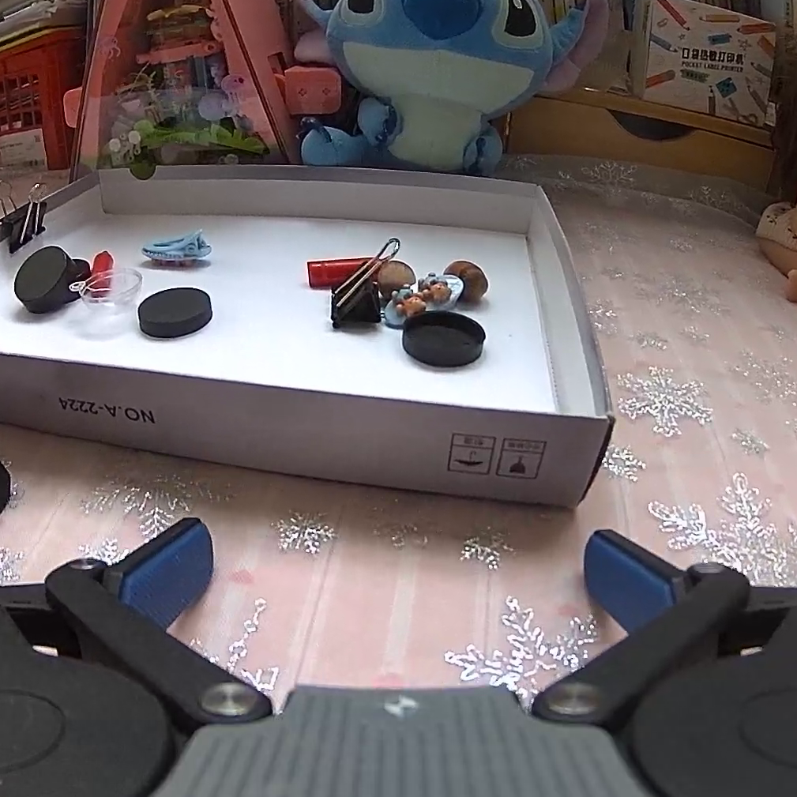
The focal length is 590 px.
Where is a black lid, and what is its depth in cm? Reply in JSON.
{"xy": [444, 340], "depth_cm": 23.2}
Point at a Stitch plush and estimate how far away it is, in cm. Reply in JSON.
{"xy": [434, 43], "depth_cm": 30.2}
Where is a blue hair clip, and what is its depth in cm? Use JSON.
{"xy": [178, 246], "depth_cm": 28.2}
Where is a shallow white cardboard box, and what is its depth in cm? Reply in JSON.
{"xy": [253, 431], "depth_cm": 16.5}
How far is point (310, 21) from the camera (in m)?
0.387
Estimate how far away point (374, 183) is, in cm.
33.9
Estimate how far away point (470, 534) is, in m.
0.163
